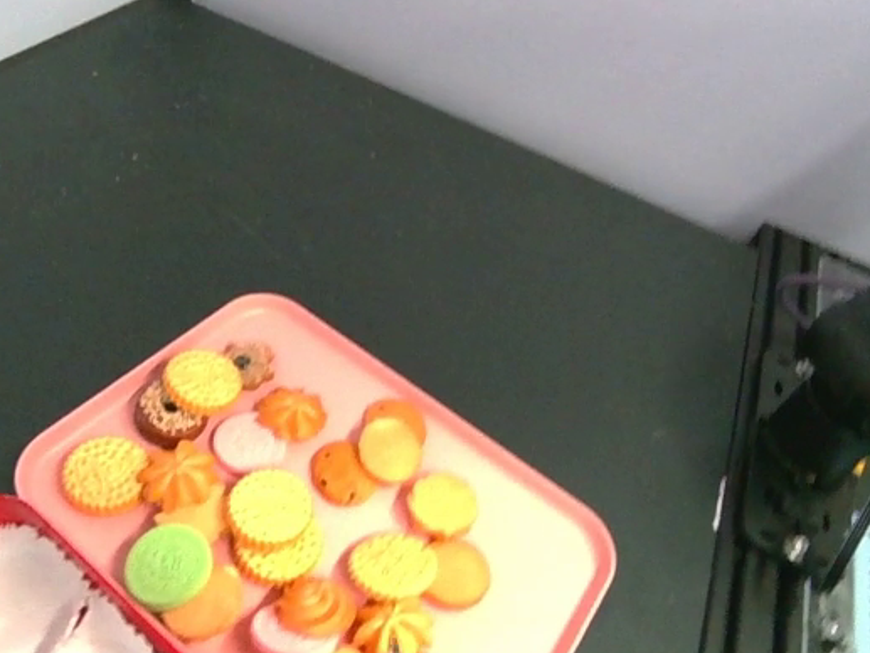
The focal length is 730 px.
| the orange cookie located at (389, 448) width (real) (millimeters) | 39 |
